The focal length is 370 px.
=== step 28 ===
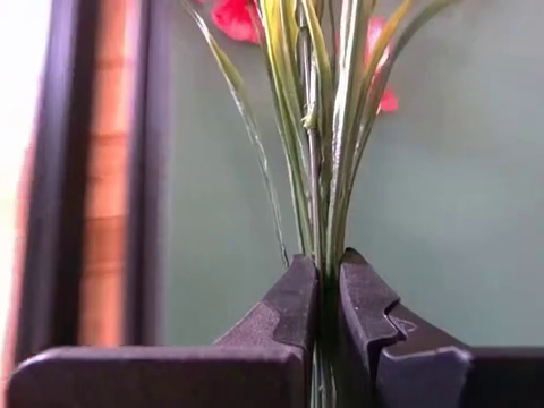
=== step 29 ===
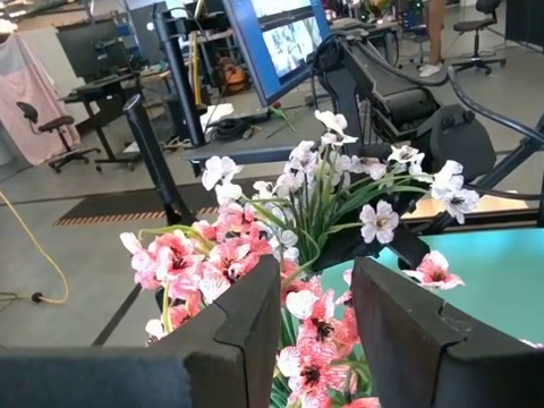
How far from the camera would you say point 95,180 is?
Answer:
420.1 centimeters.
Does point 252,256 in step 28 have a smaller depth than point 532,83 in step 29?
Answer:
Yep.
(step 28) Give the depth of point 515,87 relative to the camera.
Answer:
14.0 centimeters.
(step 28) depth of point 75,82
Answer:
18.3 centimeters.
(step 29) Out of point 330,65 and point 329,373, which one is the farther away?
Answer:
Point 330,65.
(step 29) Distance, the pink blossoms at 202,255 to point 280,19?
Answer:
109.7 centimeters.
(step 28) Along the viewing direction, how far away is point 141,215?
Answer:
16.5 centimeters.
